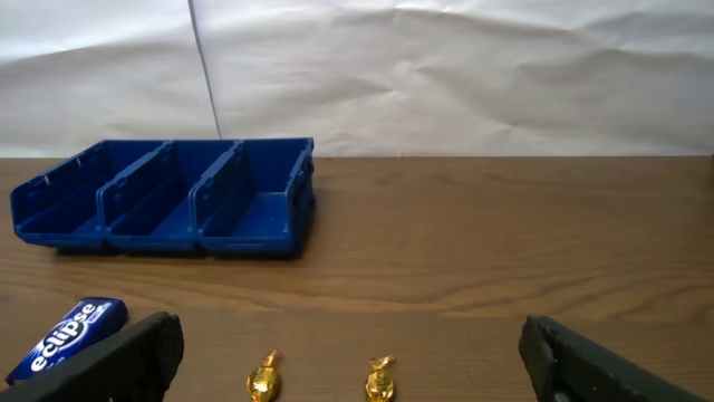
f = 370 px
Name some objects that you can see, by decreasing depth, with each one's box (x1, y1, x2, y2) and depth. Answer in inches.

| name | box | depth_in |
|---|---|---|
| blue plastic bin | [11, 138, 313, 255] | 19.2 |
| blue eclipse gum pack | [6, 297, 128, 385] | 11.5 |
| gold wrapped candy | [247, 350, 280, 402] | 10.1 |

